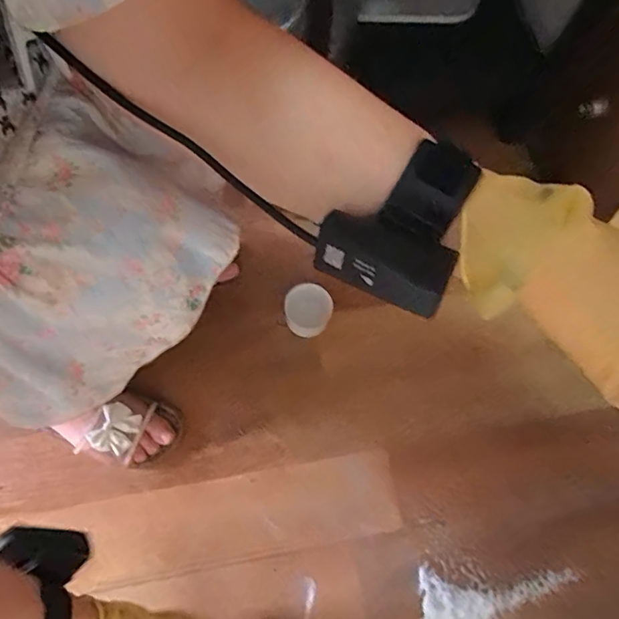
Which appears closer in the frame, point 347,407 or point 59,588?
point 59,588

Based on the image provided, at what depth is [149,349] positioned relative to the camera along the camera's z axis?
355 millimetres

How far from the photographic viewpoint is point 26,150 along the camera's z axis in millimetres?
264

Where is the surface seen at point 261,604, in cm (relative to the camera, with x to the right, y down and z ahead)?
(-5.7, 34.5, 54.6)

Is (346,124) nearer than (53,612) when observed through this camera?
Yes

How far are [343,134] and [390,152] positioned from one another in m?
0.026

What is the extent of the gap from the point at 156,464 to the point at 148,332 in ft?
1.092

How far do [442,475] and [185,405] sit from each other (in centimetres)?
34.9

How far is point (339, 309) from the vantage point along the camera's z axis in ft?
2.204

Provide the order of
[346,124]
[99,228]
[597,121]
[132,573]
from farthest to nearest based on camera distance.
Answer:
[597,121]
[132,573]
[99,228]
[346,124]

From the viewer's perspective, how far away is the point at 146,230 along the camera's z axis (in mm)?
277

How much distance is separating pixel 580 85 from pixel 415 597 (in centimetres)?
71.3

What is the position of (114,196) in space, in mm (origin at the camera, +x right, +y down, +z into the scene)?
(-112, -65, 268)

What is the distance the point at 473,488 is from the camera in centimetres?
60.7

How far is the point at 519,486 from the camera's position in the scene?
60.6 centimetres

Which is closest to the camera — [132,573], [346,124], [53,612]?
[346,124]

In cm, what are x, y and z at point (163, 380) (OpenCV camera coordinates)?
(-19.2, 9.3, 61.5)

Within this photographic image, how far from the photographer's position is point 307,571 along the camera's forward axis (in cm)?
55.9

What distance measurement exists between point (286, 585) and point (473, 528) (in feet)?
0.800

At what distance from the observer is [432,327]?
0.657 metres

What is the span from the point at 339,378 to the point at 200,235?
1.284ft

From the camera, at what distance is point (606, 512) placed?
1.948 feet

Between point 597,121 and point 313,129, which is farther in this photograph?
point 597,121
